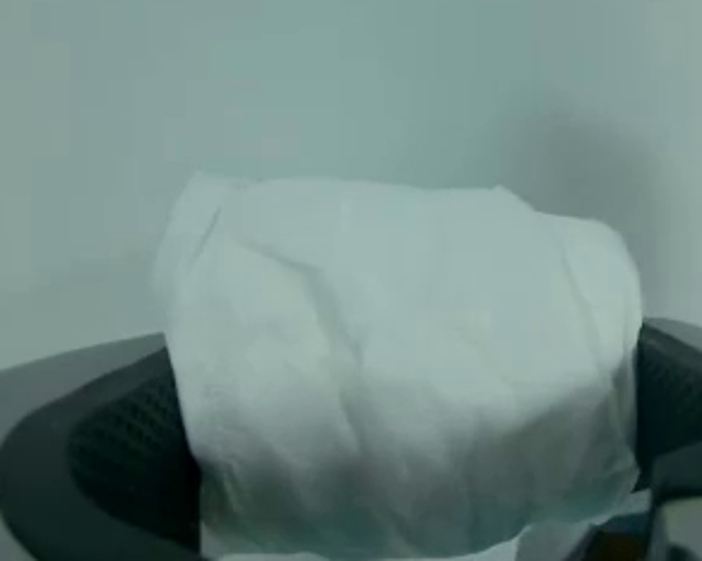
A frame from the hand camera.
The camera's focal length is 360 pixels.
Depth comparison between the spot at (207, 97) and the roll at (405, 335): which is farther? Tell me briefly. The spot at (207, 97), I'd say.
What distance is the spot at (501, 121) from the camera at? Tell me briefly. Approximately 22.0 cm.
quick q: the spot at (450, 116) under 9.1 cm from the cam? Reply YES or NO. NO
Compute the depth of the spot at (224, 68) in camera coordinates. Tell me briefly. Maybe 14.8 cm.
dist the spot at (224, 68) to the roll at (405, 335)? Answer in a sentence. It's about 14.9 cm.
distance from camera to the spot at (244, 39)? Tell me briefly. 14.5 cm.
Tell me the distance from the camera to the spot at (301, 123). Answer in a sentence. It's about 17.3 cm away.
